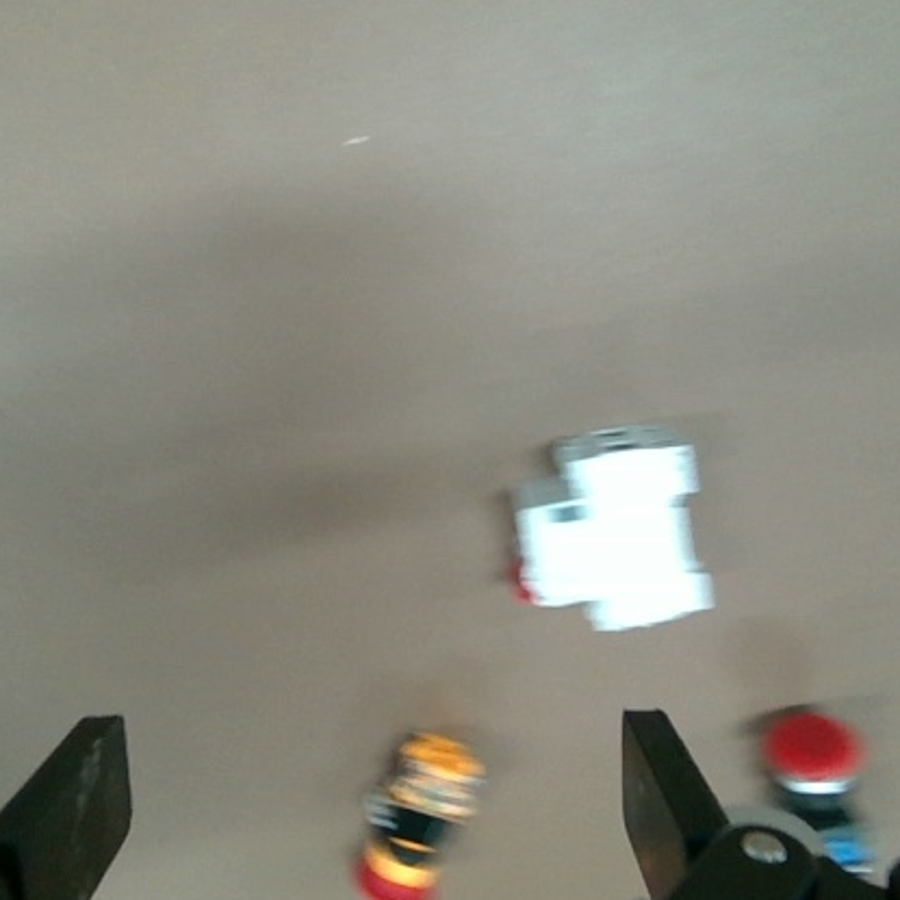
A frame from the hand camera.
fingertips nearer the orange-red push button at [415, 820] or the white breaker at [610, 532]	The white breaker
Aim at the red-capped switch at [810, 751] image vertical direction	Down
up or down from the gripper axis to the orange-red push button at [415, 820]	Down
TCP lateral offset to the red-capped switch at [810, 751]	Right by 7.2 in
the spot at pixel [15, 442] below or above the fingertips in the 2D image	Above
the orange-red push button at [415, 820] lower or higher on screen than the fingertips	Lower
